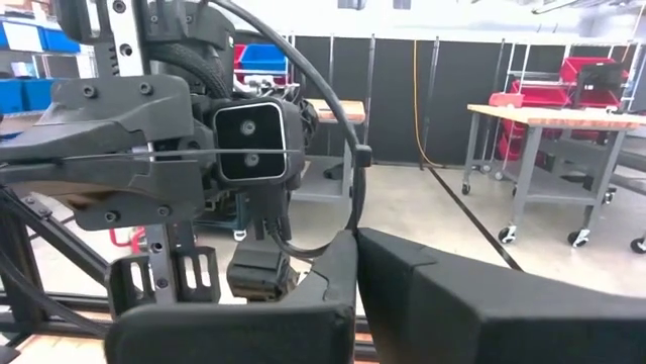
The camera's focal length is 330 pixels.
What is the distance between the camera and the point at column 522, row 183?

around 2576 millimetres

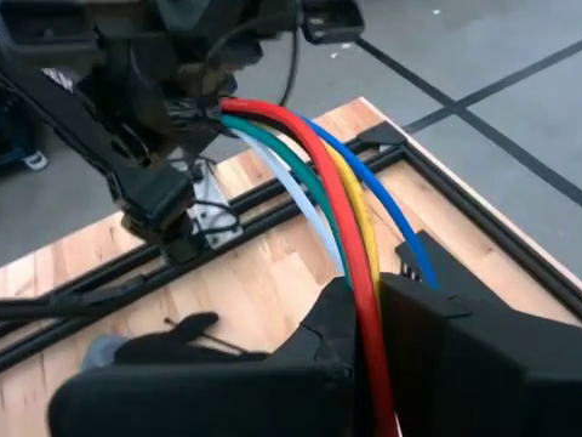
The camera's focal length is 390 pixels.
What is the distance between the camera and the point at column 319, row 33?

around 236 millimetres

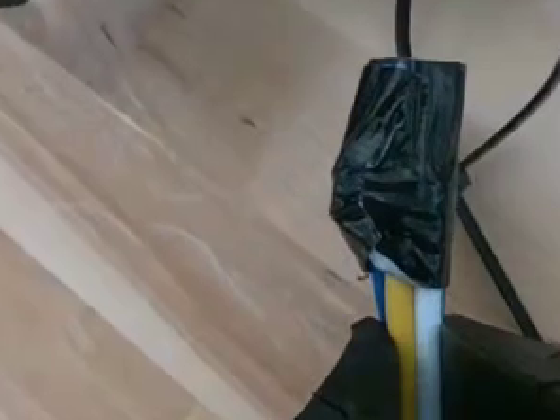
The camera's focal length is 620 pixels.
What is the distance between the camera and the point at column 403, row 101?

around 99 millimetres

